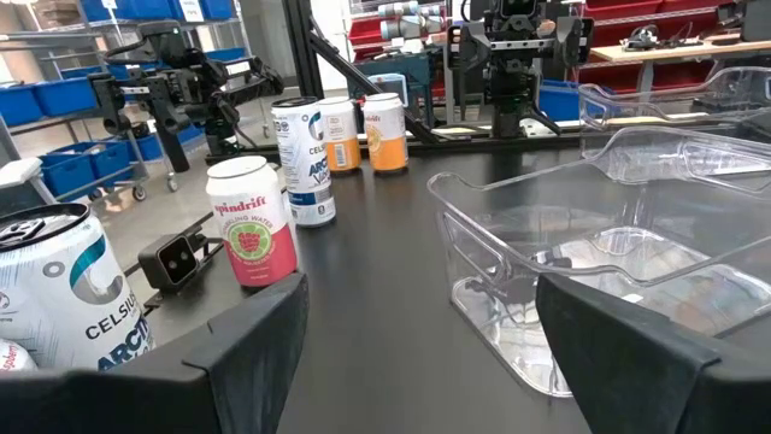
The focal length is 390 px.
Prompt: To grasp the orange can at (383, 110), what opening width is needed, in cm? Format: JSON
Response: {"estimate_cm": 5.9}

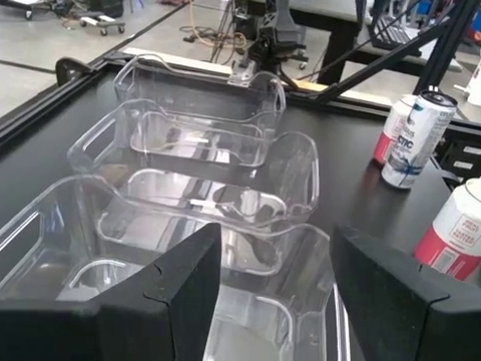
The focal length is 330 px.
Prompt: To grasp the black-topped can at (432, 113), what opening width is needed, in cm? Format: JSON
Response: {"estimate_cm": 5.5}

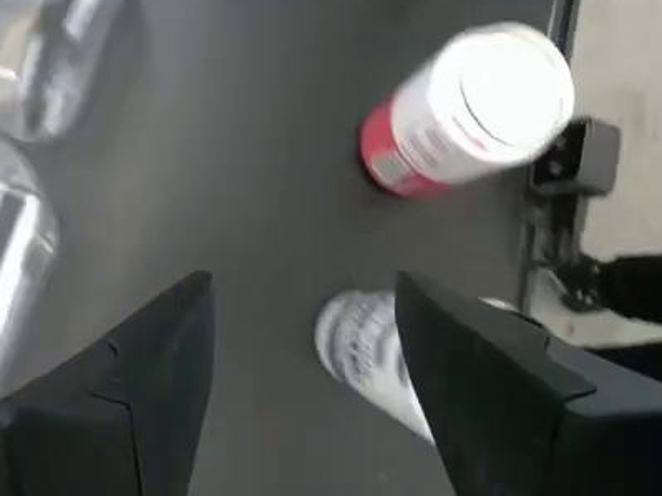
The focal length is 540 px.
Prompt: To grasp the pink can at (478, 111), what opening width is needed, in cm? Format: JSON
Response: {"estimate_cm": 6.5}

